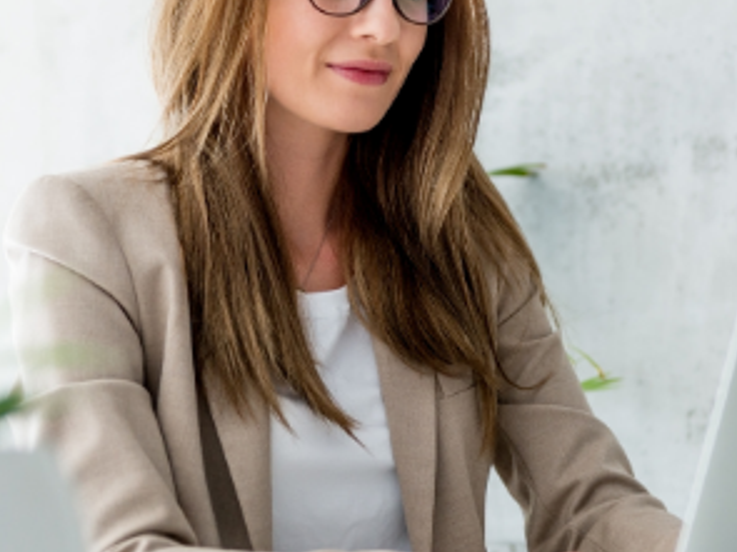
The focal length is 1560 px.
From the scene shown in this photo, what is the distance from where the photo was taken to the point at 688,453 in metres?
2.88

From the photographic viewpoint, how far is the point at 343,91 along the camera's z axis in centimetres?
182

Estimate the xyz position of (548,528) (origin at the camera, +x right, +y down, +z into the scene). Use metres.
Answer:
(0.21, 0.29, 1.80)

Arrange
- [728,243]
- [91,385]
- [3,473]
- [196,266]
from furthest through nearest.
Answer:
[728,243] > [196,266] > [91,385] > [3,473]

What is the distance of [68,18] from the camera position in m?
3.79

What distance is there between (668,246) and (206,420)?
54.3 inches

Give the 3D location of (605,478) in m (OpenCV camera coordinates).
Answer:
(0.27, 0.23, 1.77)

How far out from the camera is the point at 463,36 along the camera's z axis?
1975mm

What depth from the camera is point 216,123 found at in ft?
5.97

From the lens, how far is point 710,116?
281 cm

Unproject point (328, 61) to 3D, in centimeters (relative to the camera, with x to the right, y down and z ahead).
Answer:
(-5, -25, 182)

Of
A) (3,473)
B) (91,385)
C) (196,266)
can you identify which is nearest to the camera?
(3,473)

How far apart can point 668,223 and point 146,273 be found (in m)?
1.44

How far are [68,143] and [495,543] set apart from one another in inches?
57.2

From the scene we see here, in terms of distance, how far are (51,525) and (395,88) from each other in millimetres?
1394

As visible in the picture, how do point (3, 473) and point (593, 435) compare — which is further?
point (593, 435)

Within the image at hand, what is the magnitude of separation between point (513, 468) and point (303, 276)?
352mm

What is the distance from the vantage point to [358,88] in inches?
71.6

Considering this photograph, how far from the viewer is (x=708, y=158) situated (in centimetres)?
281

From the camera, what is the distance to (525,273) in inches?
81.8

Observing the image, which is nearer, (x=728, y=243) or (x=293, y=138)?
(x=293, y=138)

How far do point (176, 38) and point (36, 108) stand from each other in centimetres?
209

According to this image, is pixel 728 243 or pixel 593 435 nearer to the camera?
pixel 593 435
